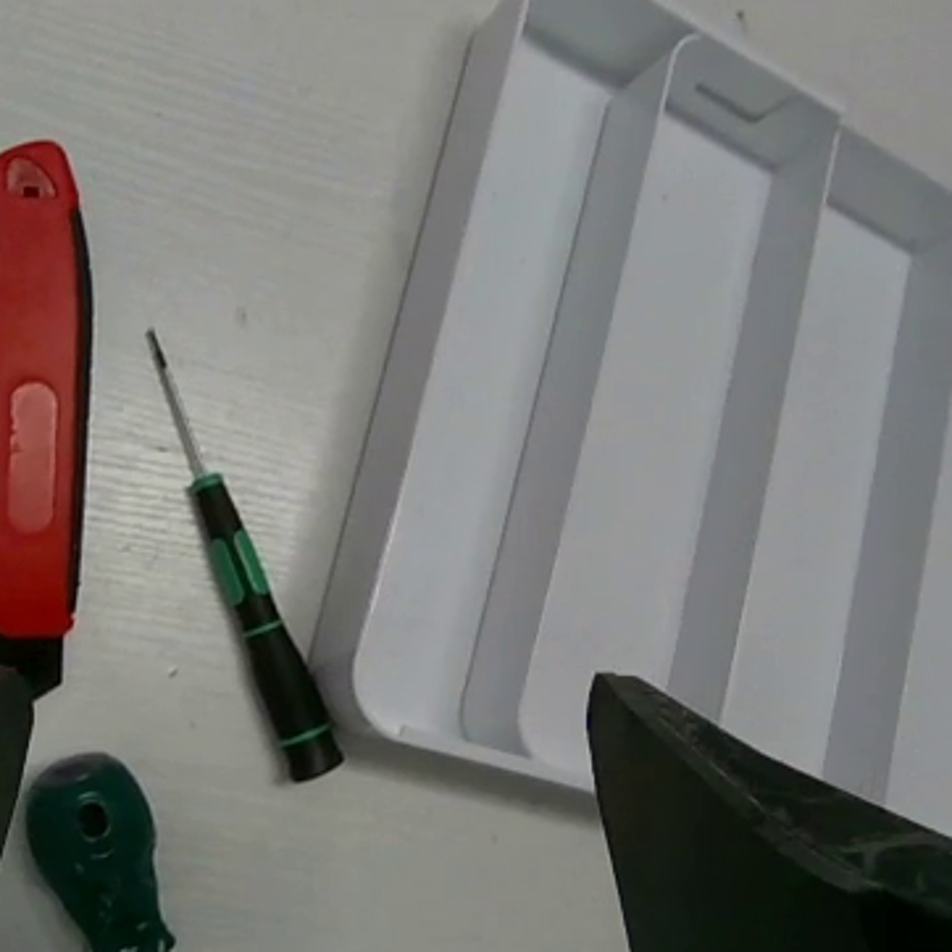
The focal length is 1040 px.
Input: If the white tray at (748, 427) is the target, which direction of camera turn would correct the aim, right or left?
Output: right
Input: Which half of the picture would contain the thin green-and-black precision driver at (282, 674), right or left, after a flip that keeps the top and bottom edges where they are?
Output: right
